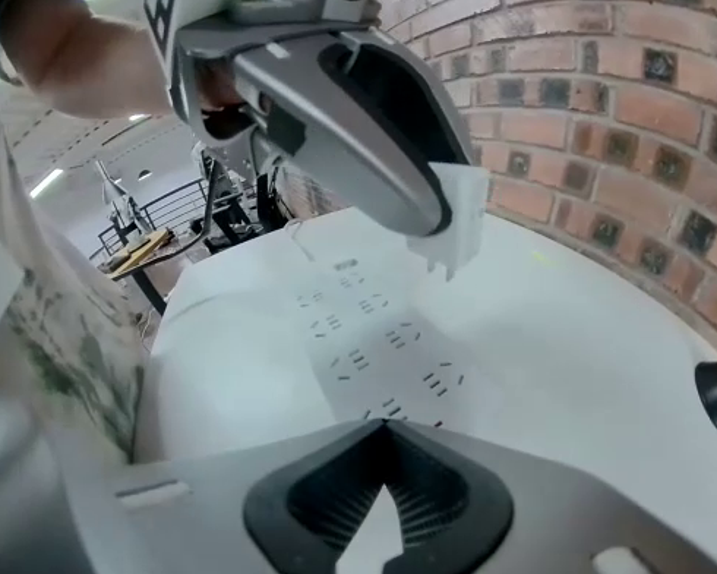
### Do you see a charger anywhere?
yes

